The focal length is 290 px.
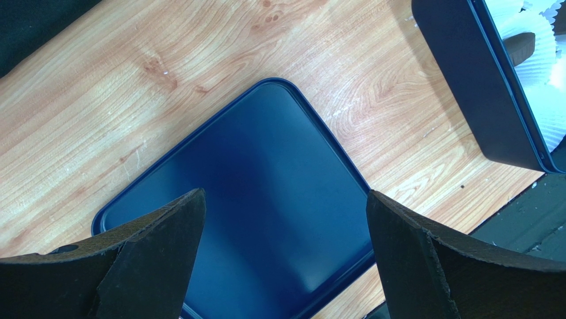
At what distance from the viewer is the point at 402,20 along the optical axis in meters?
0.230

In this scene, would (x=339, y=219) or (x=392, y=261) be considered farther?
(x=339, y=219)

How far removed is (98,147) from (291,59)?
154 millimetres

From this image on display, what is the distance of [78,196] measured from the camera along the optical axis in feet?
0.675

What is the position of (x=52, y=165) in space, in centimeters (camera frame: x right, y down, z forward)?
(-16.4, 0.3, 19.9)

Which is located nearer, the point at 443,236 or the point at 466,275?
the point at 466,275

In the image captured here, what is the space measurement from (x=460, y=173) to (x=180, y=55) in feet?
0.868

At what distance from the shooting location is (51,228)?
207 millimetres

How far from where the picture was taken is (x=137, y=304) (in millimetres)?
82

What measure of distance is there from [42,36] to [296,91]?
0.166m

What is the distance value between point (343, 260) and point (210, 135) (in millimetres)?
162

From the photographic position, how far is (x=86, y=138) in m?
0.200

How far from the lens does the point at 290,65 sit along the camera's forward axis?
0.718 feet

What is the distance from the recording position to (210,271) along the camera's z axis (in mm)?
239

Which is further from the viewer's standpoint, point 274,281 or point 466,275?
point 274,281

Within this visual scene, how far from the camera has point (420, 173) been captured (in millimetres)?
262

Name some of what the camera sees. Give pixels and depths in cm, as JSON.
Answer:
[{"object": "blue lid", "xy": [266, 153], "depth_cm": 22.8}]

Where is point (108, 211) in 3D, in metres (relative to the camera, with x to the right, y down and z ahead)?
(-0.132, 0.036, 0.211)
